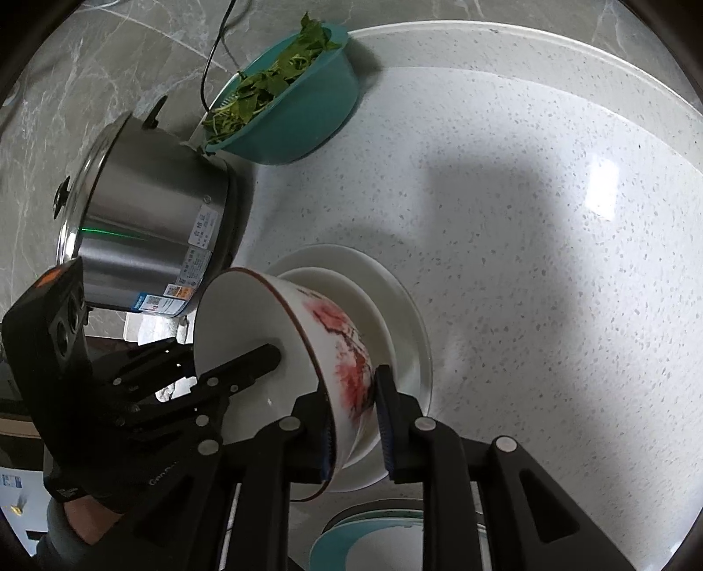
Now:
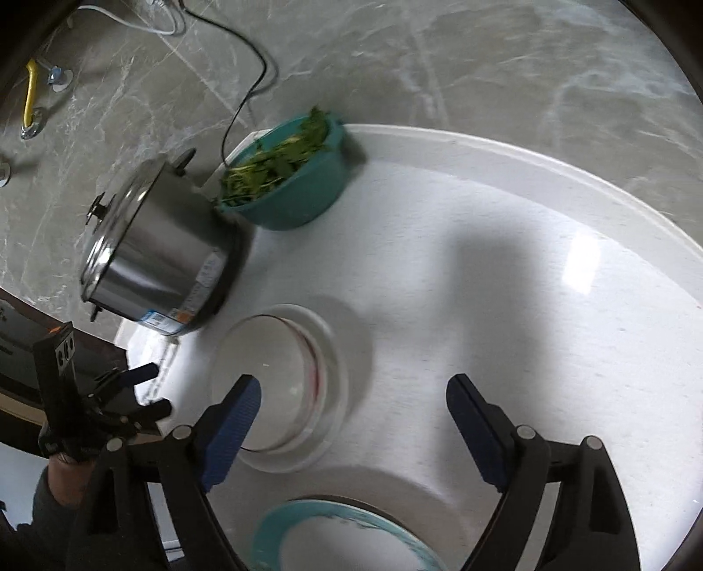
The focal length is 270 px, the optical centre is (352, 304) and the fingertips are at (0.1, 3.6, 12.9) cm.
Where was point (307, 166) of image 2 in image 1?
[304, 74]
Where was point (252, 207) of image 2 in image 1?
[241, 135]
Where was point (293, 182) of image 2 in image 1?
[288, 96]
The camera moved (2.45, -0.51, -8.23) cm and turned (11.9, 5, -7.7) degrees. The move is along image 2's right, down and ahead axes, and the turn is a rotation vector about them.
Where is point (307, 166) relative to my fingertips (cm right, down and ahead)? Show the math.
In image 1: (304, 74)
Lens distortion: too large to triangulate
Depth ≈ 27.5 cm
Right of the camera ≈ -5.1 cm
Down from the camera ≈ -15.6 cm
From the fingertips = (right, down, depth) - fingertips = (-5.1, -15.6, 27.5) - (0.1, 3.6, 12.9) = (-5.2, -19.2, 14.6) cm
Between the fingers? no
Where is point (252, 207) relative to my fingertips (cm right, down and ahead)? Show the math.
In image 1: (241, 135)
Lens distortion: too large to triangulate
Depth ≈ 29.6 cm
Right of the camera ≈ -12.0 cm
Down from the camera ≈ -11.7 cm
From the fingertips = (right, down, depth) - fingertips = (-12.0, -11.7, 29.6) - (0.1, 3.6, 12.9) = (-12.1, -15.3, 16.7) cm
Between the fingers? no
